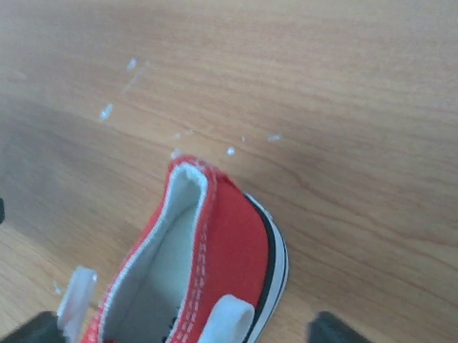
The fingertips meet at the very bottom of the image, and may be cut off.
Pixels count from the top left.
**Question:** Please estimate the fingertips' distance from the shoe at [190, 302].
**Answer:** 3.1 centimetres.

